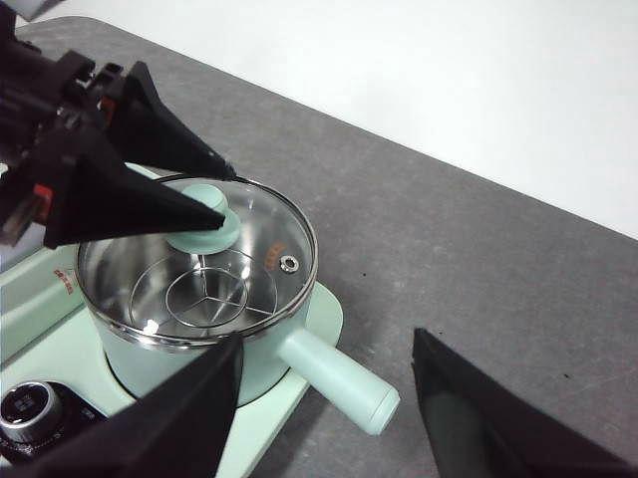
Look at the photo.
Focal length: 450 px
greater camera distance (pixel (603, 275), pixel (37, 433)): Pixel (603, 275)
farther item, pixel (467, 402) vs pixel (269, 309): Pixel (269, 309)
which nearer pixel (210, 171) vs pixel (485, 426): Pixel (485, 426)
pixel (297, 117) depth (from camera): 754 mm
